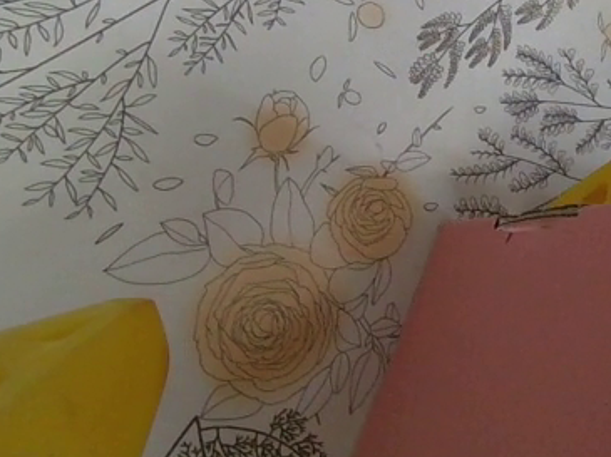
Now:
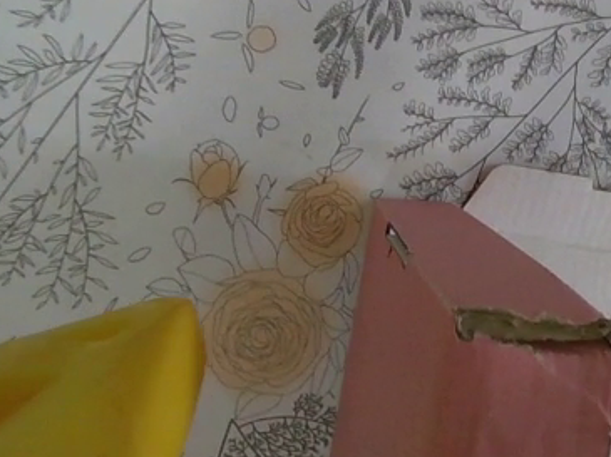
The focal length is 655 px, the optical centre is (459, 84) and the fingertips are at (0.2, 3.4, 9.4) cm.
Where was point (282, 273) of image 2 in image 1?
[312, 258]
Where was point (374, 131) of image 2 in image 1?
[446, 143]
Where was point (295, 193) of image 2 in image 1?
[353, 177]
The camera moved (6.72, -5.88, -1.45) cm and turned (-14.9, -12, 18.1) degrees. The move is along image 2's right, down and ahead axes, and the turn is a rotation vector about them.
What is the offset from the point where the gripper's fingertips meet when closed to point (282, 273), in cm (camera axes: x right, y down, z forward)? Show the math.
Match in image 1: (312, 258)
Lens distortion: small
With the camera's turn undone = (312, 258) rotated by (14.9, 12, -18.1) degrees = (485, 98)
Disparity in x = 485 - 282 = 203 px
Pixels from centre = 485 - 459 = 26 px
Depth = (focal length * move right - pixels from centre * move ahead) / disparity = (655 * 6.72 - 26 * (-1.45)) / 203 = (4401.6 - (-37.7)) / 203 = 4439.3 / 203 = 21.9 cm
Right of the camera = (x - centre x) * depth / focal length = (282 - 459) * 21.9 / 655 = -5.9 cm
Down from the camera = (y - centre y) * depth / focal length = (273 - 84) * 21.9 / 655 = 6.3 cm
From the fingertips = (right, down, depth) - fingertips = (-5.9, 6.3, 21.9) - (0.2, 3.4, 9.4) = (-6.1, 2.9, 12.5) cm
Between the fingers? no
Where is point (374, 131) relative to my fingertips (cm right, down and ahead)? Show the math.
Match in image 1: (446, 143)
Lens distortion: small
With the camera's turn undone = (446, 143) rotated by (14.9, 12, -18.1) degrees = (576, -48)
Disparity in x = 576 - 374 = 202 px
Pixels from centre = 576 - 459 = 117 px
Depth = (focal length * move right - pixels from centre * move ahead) / disparity = (655 * 6.72 - 117 * (-1.45)) / 202 = (4401.6 - (-169.65)) / 202 = 4571.25 / 202 = 22.6 cm
Right of the camera = (x - centre x) * depth / focal length = (374 - 459) * 22.6 / 655 = -2.9 cm
Down from the camera = (y - centre y) * depth / focal length = (131 - 84) * 22.6 / 655 = 1.6 cm
From the fingertips = (right, down, depth) - fingertips = (-2.9, 1.6, 22.6) - (0.2, 3.4, 9.4) = (-3.1, -1.8, 13.2) cm
Between the fingers? no
